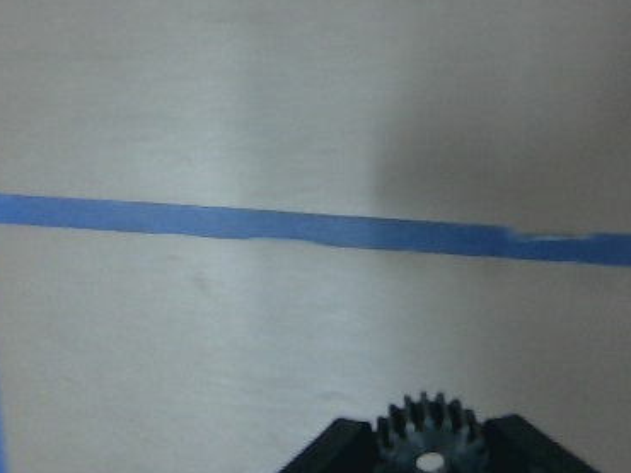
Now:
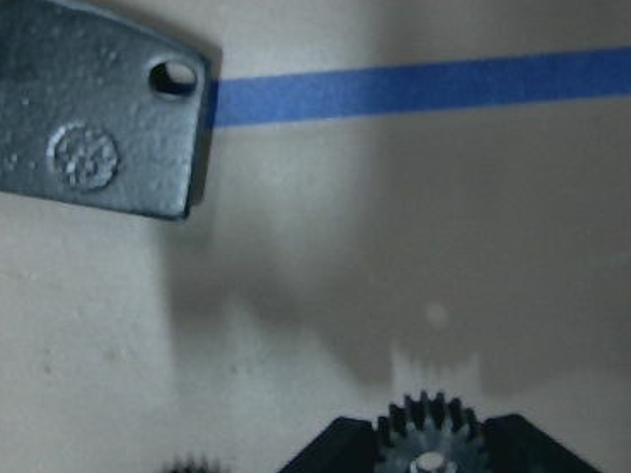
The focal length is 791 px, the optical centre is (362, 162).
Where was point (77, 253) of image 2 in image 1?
out of view
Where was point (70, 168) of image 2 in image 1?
out of view
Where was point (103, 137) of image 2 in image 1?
out of view
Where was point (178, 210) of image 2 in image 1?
out of view
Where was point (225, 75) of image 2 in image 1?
out of view
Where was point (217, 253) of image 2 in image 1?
out of view
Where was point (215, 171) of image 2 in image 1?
out of view
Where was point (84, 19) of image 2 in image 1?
out of view
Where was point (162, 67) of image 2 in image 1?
out of view
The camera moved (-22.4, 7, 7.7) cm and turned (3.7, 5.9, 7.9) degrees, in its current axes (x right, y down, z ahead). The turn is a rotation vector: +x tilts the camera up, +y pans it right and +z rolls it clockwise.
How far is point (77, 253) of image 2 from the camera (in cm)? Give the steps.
Match in image 1: out of view, so can't triangulate
Depth ≈ 17.3 cm
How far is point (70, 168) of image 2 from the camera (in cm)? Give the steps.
Match in image 1: out of view, so can't triangulate
Depth ≈ 16.0 cm
